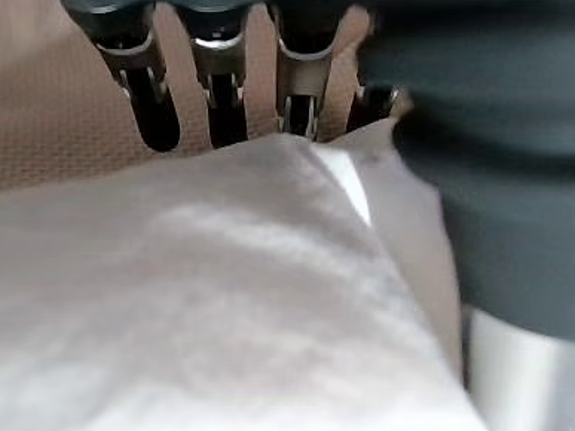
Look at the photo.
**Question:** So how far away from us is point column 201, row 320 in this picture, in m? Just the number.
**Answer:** 0.092

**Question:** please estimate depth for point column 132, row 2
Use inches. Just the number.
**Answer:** 3.7

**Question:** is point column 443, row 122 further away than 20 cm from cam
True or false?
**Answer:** False.

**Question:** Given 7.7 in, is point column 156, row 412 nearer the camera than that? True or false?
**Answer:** True.

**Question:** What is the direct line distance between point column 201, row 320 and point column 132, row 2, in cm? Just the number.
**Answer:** 6.5

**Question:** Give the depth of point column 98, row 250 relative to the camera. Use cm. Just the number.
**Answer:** 9.9

